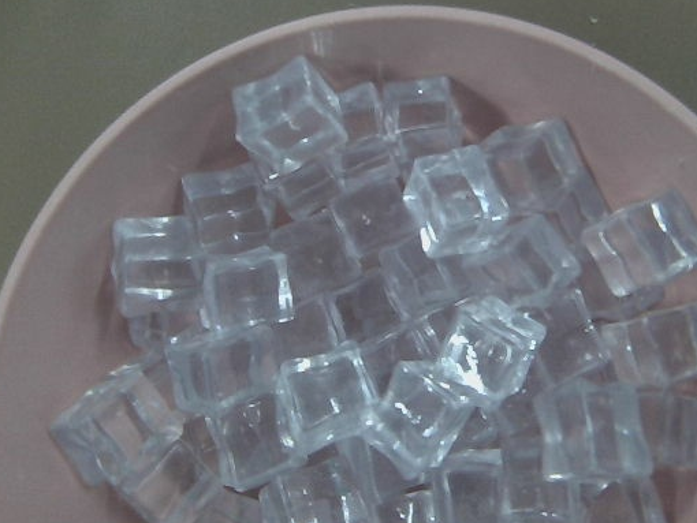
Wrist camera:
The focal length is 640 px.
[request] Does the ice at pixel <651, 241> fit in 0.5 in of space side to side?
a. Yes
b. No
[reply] b.
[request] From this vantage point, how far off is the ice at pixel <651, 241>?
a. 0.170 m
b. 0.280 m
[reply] a.
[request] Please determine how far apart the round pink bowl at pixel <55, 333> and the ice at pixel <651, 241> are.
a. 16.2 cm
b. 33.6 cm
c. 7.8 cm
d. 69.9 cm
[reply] a.
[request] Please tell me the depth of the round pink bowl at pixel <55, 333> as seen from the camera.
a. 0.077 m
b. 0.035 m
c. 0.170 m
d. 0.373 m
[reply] c.
